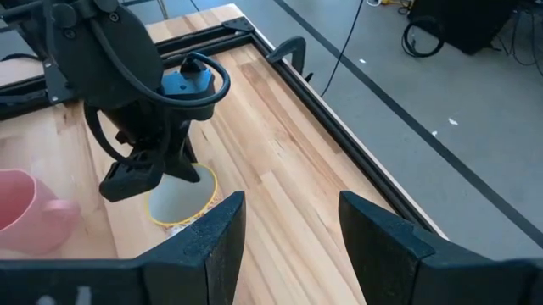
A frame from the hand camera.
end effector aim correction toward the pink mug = 0.283m to the left / 0.128m down.
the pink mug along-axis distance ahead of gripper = 0.181m.
